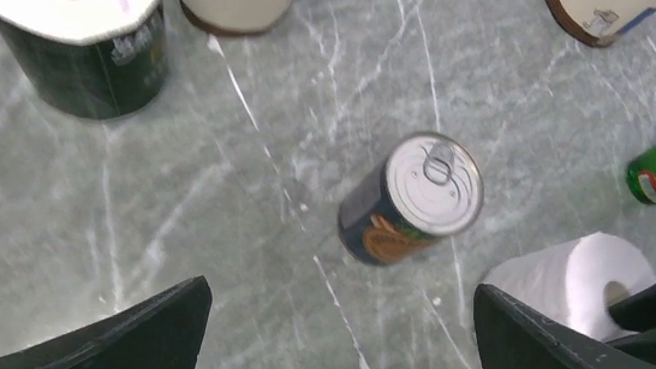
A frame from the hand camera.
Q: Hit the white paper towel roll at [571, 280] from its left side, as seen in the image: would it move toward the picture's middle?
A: no
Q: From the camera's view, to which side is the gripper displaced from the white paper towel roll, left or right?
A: left
